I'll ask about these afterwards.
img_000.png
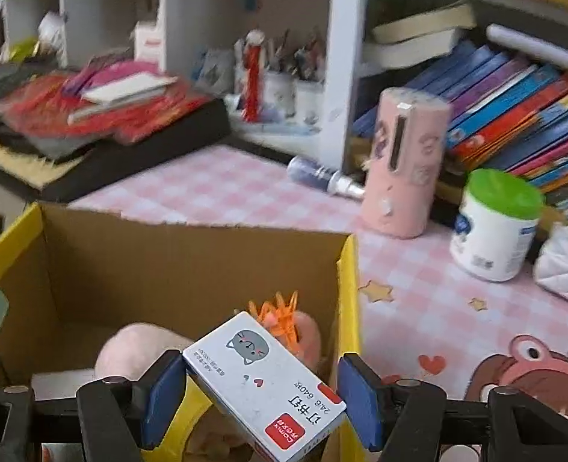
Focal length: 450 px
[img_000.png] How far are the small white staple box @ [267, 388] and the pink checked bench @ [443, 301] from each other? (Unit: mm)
341

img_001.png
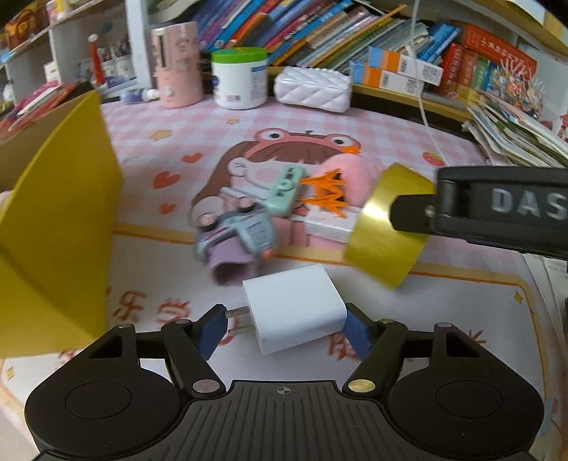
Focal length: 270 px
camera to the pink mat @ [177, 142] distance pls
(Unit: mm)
321

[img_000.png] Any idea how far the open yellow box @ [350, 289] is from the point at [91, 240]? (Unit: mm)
191

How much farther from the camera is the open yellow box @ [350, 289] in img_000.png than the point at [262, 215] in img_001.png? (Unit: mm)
70

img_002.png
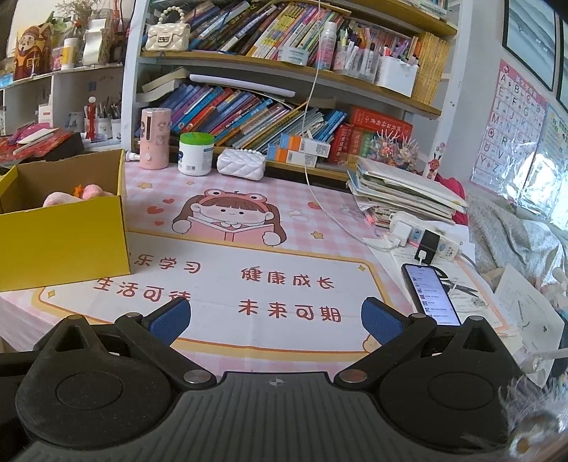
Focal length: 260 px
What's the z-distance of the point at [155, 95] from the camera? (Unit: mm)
646

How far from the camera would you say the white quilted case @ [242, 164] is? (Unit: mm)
650

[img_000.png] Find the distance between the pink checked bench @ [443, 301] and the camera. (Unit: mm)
427

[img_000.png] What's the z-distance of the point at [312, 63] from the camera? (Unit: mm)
790

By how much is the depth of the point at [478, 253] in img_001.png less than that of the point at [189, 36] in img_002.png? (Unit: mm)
349

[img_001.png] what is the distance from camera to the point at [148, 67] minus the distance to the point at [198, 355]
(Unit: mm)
338

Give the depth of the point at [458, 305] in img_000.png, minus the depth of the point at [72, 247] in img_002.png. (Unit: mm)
168

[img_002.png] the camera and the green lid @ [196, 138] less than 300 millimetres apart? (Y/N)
N

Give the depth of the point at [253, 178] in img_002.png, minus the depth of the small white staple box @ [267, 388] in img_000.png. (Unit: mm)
542

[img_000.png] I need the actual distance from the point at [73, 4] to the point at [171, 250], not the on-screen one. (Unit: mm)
974

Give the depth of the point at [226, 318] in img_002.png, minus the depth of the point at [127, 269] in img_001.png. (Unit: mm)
109

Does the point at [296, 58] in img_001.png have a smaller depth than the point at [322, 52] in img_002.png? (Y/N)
Y

